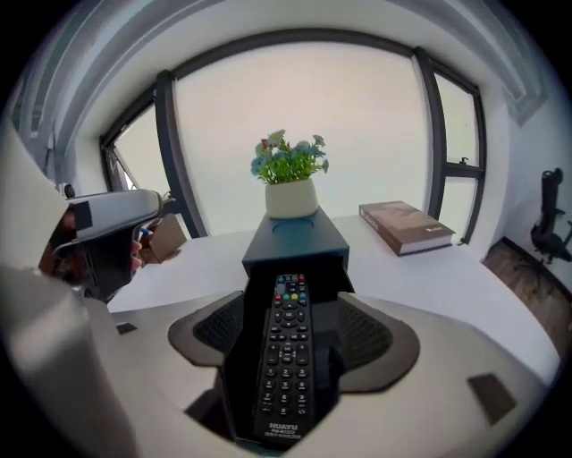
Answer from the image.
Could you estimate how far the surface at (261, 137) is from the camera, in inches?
I'd say 24.5 inches.
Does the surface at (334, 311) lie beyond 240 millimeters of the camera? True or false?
false
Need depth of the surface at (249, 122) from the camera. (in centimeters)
I'd say 58.7 centimeters.
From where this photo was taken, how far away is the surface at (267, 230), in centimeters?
Estimated at 26.0 centimeters.
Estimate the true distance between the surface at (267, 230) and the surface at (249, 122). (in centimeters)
Roughly 66.6 centimeters in a straight line.
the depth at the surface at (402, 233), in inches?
9.1 inches, roughly.
